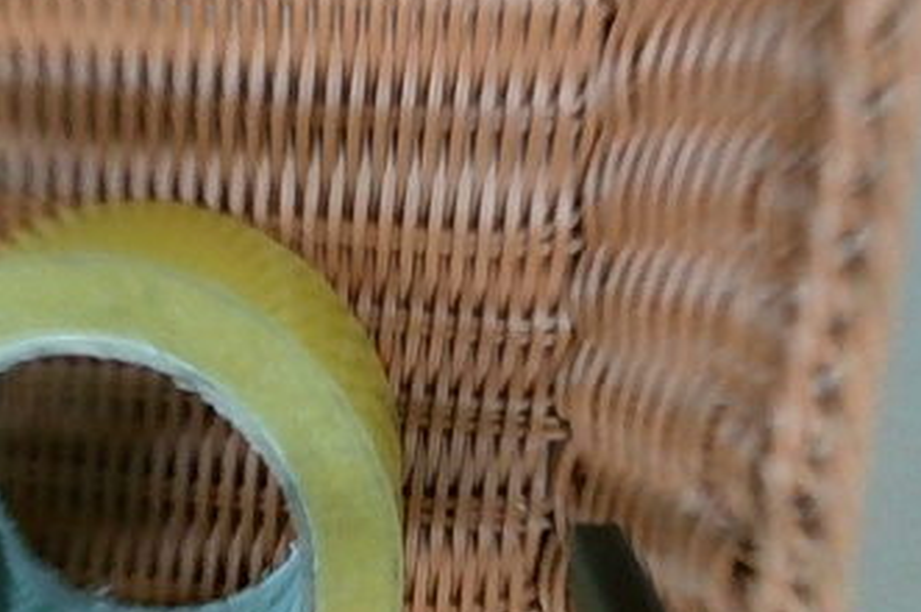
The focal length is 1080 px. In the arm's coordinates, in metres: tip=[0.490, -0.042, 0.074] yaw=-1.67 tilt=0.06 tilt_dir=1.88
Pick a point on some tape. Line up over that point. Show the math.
Tape: pixel (101, 524)
Spot straight below the gripper: (296, 523)
Offset right in the picture ≈ -0.049 m
Offset up in the picture ≈ -0.029 m
Picture right, in the arm's axes = (cos(yaw), sin(yaw)) = (cos(-1.67), sin(-1.67)) = (-0.099, -0.995)
Picture up, in the arm's axes = (-sin(yaw), cos(yaw)) = (0.995, -0.099)
Move = offset right * picture right + offset up * picture up = -0.049 * (-0.099, -0.995) + (-0.029) * (0.995, -0.099) = (-0.024, 0.052) m
Target = tip + move = (0.490, -0.042) + (-0.024, 0.052) = (0.466, 0.010) m
Length of the move = sqrt((-0.024)^2 + 0.052^2) = 0.057 m
Lined up already (within 0.02 m)? 0.057 >= 0.02, so no
